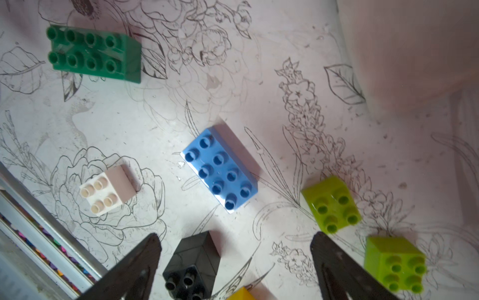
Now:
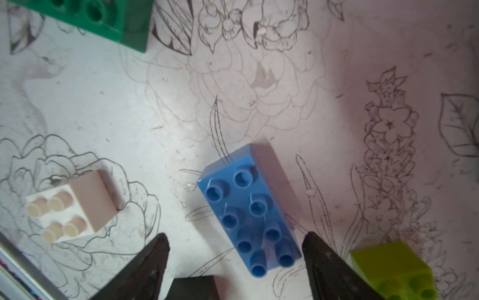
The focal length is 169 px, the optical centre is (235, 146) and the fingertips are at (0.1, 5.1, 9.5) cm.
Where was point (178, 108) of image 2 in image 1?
[165, 113]
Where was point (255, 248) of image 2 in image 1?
[224, 191]
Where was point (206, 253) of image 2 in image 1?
[200, 213]
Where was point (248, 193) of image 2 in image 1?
[211, 153]
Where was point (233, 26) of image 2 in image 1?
[188, 56]
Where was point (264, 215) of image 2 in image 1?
[223, 164]
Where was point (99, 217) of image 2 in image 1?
[125, 195]
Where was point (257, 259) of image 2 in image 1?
[227, 198]
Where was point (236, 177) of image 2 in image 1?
[200, 143]
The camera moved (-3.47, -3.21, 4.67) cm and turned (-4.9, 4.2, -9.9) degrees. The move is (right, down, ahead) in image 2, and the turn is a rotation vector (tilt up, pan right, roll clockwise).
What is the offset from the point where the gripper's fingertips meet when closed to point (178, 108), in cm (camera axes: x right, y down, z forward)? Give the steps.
Same point in image 1: (165, 113)
Lens distortion: small
Corrected for the turn = (165, 113) rotated by (4.9, -4.2, 9.9) degrees = (157, 83)
Parallax in y = 83 - 108 = -25 px
Pixels from centre = 83 - 146 = -63 px
Depth = (focal length * move down - pixels from centre * move ahead) / parallax = (169 * (-3.21) - (-63) * 4.67) / (-25) = (-542.49 - (-294.21)) / (-25) = -248.28 / (-25) = 9.9 cm
Right of the camera = (x - centre x) * depth / focal length = (178 - 235) * 9.9 / 169 = -3.3 cm
Down from the camera = (y - centre y) * depth / focal length = (108 - 146) * 9.9 / 169 = -2.2 cm
From the fingertips = (right, down, depth) - fingertips = (-3.3, -2.2, 9.9) - (0.1, 5.1, 9.5) = (-3.4, -7.3, 0.4) cm
Between the fingers? no
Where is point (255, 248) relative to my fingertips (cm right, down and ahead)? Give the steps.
Same point in image 1: (224, 191)
Lens distortion: small
Corrected for the turn = (224, 191) rotated by (4.9, -4.2, 9.9) degrees = (206, 173)
Parallax in y = 173 - 248 = -75 px
Pixels from centre = 173 - 146 = 27 px
Depth = (focal length * move down - pixels from centre * move ahead) / parallax = (169 * (-3.21) - 27 * 4.67) / (-75) = (-542.49 - 126.09) / (-75) = -668.58 / (-75) = 8.9 cm
Right of the camera: about 1.0 cm
Down from the camera: about 5.0 cm
From the fingertips = (right, down, depth) - fingertips = (1.0, 5.0, 8.9) - (0.1, 5.1, 9.5) = (0.9, -0.1, -0.6) cm
Between the fingers? yes
